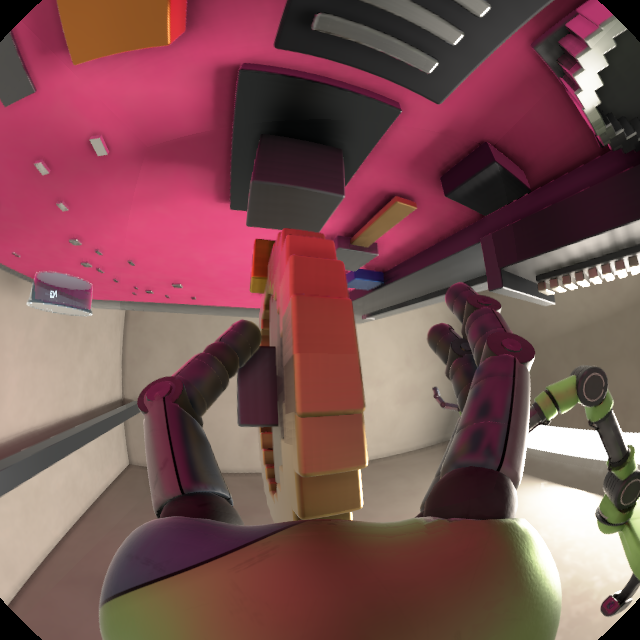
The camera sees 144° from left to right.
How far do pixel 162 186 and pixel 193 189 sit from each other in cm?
3.3

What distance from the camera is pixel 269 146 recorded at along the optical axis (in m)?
0.137

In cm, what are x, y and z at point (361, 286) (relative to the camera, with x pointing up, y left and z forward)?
(6.4, -7.9, 48.1)

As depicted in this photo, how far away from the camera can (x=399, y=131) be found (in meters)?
0.141

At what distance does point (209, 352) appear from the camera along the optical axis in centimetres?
10.2

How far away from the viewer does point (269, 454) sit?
16.6 centimetres

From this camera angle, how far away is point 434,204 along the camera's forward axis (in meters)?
0.230

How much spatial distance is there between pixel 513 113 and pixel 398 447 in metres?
2.294

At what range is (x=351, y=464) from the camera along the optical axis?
67 millimetres

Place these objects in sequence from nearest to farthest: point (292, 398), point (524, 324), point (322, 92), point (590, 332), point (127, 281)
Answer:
1. point (292, 398)
2. point (322, 92)
3. point (127, 281)
4. point (590, 332)
5. point (524, 324)

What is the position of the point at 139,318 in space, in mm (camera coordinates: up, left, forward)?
(10, 1256, 1471)

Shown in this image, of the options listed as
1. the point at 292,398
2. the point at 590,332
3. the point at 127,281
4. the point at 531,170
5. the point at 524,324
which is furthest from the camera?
the point at 524,324

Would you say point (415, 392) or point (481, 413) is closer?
point (481, 413)

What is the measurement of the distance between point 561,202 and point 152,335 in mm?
1930

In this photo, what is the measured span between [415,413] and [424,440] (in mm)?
312

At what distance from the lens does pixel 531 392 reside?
5.041 ft

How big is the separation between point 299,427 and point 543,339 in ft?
7.499

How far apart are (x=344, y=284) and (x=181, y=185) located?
0.210 m

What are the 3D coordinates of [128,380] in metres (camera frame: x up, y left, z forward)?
(-0.419, 1.326, 1.388)

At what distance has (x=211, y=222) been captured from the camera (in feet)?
0.896

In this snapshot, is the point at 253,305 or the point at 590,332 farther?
the point at 590,332

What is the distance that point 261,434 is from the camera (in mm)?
181

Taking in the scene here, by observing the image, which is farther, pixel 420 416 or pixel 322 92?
pixel 420 416
